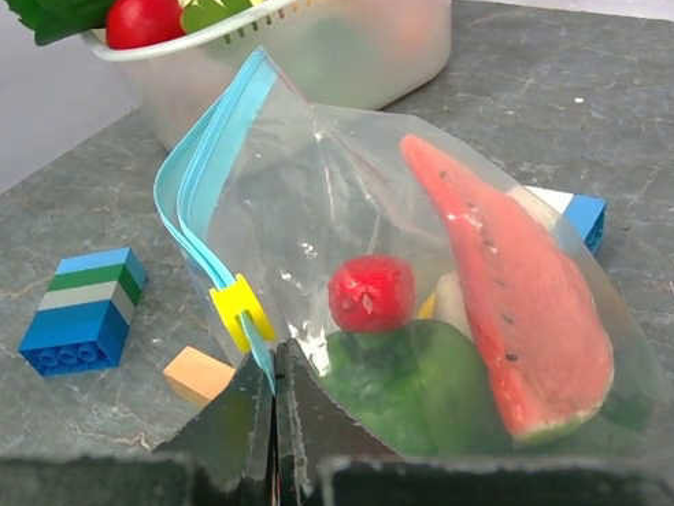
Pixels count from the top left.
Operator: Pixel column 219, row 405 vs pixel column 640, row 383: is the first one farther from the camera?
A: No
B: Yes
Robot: A
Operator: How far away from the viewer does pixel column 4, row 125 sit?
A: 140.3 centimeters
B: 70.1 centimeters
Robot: B
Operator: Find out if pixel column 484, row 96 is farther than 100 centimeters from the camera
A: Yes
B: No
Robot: B
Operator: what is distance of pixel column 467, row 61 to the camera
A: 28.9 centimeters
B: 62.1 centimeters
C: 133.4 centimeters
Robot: B
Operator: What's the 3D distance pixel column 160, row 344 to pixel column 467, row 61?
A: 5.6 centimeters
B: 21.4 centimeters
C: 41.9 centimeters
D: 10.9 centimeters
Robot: C
